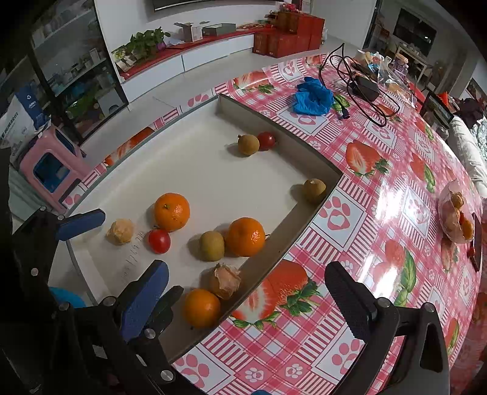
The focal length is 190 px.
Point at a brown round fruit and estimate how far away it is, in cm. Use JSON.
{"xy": [249, 144], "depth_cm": 21.6}
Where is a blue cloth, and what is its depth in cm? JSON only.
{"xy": [315, 99], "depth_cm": 29.1}
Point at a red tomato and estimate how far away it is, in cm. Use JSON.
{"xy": [159, 240], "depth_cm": 16.4}
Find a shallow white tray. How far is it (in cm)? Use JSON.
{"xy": [191, 158], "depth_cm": 22.9}
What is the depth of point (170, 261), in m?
0.17
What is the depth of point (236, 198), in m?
0.21
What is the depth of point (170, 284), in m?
0.17
